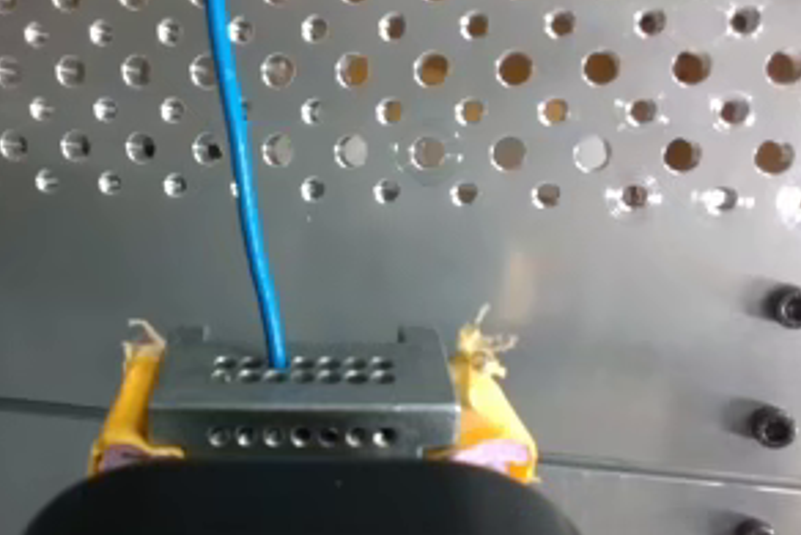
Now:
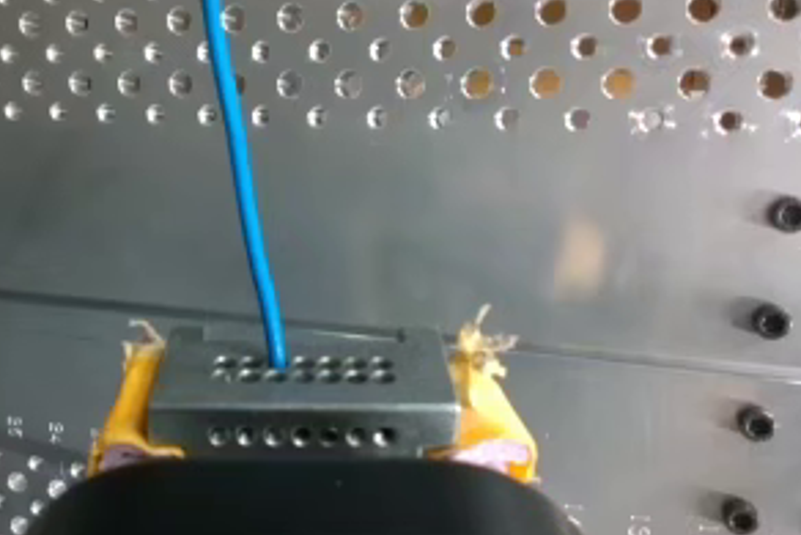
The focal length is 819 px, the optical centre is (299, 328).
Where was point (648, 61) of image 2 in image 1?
[628, 129]
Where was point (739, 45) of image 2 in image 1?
[732, 112]
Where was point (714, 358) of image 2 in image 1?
[709, 466]
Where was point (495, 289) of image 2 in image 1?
hidden
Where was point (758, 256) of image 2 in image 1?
[757, 353]
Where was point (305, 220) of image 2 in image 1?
[239, 304]
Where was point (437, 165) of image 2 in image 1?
[387, 245]
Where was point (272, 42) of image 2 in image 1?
[195, 102]
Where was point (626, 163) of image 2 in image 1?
[604, 245]
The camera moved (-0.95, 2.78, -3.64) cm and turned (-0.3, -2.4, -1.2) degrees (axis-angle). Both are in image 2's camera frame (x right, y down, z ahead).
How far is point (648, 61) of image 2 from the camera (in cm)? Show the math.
Same point in image 1: (628, 129)
Lens distortion: small
With the camera's turn undone = (628, 129) rotated by (0.3, 2.4, 1.2) degrees = (673, 128)
Shift in y = 128 - 61 = 67 px
Pixels from centre = 128 - 328 = -200 px
Depth = (focal length * move down - pixels from centre * move ahead) / shift = (819 * 2.78 - (-200) * (-3.64)) / 67 = (2276.82 - 728) / 67 = 1548.82 / 67 = 23.1 cm
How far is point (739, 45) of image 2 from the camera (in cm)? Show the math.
Same point in image 1: (732, 112)
Lens distortion: small
With the camera's turn undone = (732, 112) rotated by (0.3, 2.4, 1.2) degrees = (782, 112)
Shift in y = 112 - 45 = 67 px
Pixels from centre = 112 - 328 = -216 px
Depth = (focal length * move down - pixels from centre * move ahead) / shift = (819 * 2.78 - (-216) * (-3.64)) / 67 = (2276.82 - 786.24) / 67 = 1490.58 / 67 = 22.2 cm
